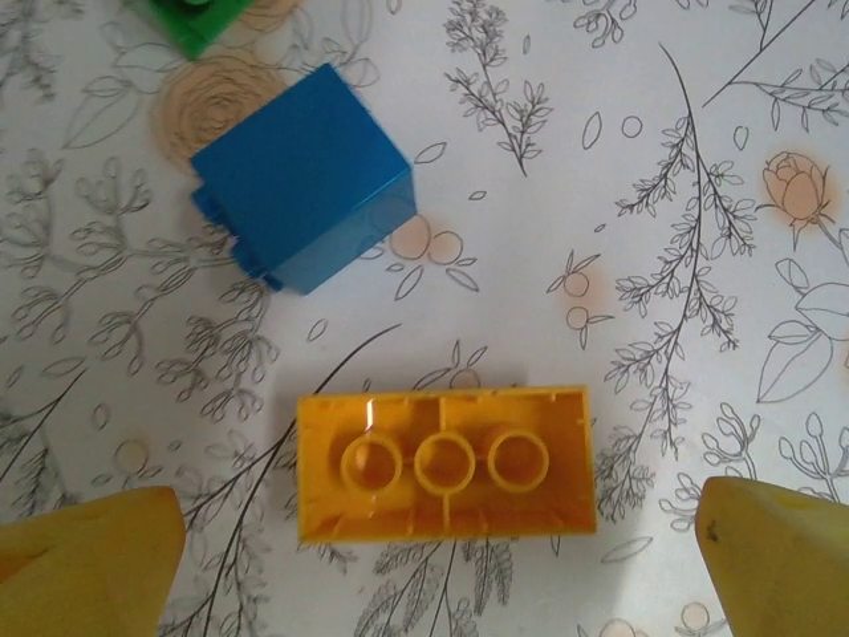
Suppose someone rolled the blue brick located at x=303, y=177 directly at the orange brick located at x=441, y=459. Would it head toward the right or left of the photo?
Right.
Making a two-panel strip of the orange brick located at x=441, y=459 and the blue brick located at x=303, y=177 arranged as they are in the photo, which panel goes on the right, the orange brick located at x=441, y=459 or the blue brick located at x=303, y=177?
The orange brick.
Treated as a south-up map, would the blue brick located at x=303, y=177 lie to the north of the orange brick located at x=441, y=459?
No.
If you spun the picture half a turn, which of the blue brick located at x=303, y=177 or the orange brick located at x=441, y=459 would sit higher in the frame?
The orange brick.
